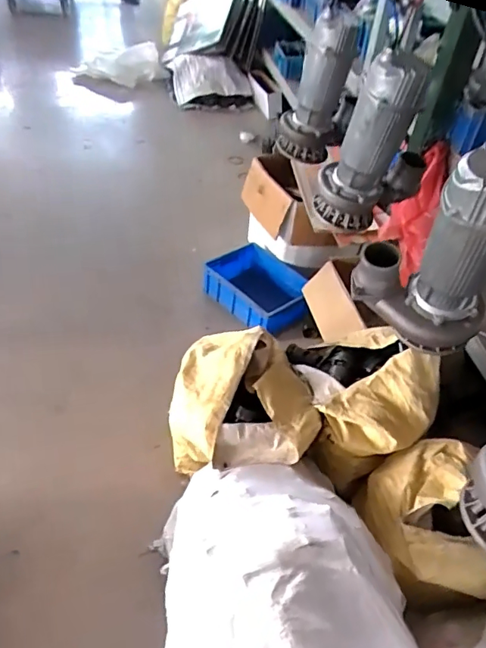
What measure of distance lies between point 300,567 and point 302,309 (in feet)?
4.020

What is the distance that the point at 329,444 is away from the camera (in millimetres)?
1199

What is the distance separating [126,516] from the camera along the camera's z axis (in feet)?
4.533

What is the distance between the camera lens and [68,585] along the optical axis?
1227 mm

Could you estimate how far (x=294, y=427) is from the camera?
1.134m

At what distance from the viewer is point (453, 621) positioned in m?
1.051

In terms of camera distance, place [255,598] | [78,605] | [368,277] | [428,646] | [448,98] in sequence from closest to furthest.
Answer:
1. [255,598]
2. [368,277]
3. [428,646]
4. [78,605]
5. [448,98]

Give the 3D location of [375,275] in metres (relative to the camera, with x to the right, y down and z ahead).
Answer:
(0.249, -0.090, 0.920)

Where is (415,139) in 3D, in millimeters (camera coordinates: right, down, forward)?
(561, -600, 1598)

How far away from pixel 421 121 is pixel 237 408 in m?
1.086

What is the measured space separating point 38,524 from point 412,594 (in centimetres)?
96.8

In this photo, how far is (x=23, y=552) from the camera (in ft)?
4.228

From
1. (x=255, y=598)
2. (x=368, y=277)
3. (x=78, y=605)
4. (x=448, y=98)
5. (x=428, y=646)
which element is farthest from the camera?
(x=448, y=98)

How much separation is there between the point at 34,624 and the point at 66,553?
169 millimetres

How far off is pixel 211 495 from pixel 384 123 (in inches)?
33.91

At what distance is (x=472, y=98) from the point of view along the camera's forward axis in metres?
1.441

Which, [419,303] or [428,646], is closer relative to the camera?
[419,303]

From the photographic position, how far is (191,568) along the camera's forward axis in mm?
913

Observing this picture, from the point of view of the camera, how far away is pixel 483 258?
0.779m

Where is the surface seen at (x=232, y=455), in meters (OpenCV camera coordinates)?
(-0.024, 0.312, 1.166)

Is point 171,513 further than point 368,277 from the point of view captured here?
Yes

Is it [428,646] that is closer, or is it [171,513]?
[428,646]

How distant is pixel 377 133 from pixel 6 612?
1402 mm
